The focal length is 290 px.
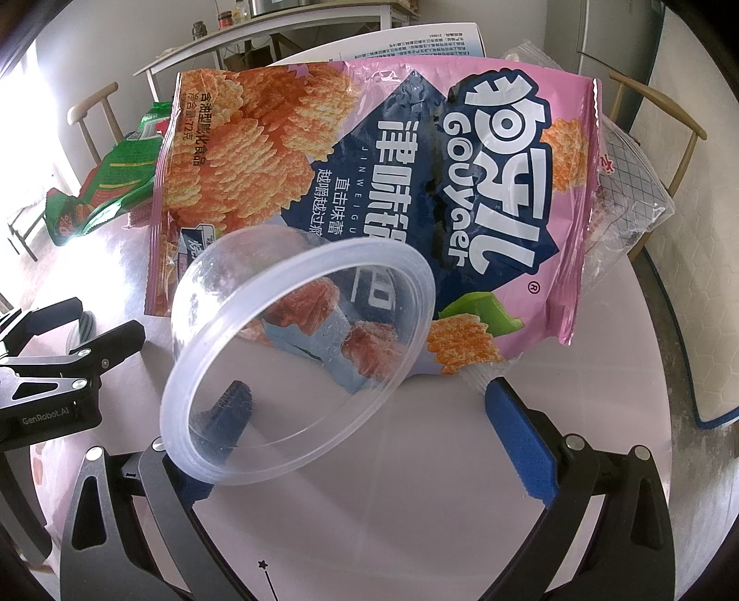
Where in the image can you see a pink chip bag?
(370, 185)

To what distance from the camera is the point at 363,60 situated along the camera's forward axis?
0.102 meters

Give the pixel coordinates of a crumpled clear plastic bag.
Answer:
(633, 194)

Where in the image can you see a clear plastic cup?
(296,365)
